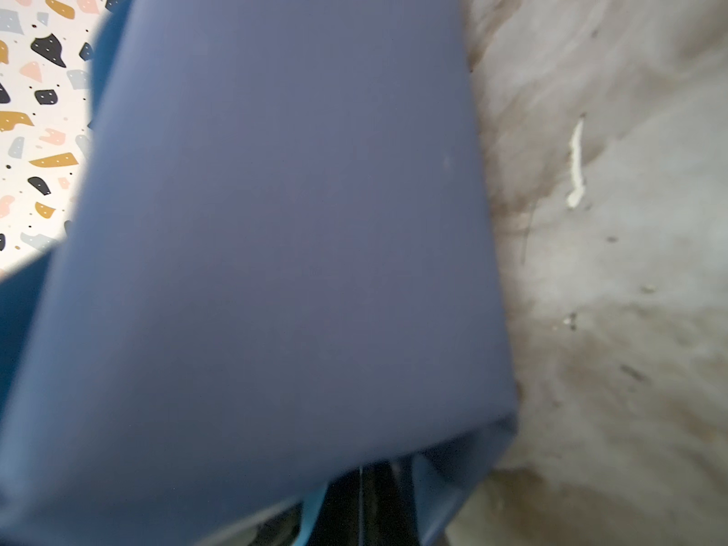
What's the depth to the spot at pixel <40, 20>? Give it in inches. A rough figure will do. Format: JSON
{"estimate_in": 19}
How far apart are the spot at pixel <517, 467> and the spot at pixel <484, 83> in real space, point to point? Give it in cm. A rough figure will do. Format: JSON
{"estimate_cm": 9}
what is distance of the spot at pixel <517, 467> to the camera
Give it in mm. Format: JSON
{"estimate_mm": 69}
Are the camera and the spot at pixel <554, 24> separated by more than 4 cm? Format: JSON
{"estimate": true}
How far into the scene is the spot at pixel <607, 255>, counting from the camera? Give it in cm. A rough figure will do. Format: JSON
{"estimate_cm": 6}
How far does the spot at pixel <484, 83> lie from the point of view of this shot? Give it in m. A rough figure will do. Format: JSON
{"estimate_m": 0.09}
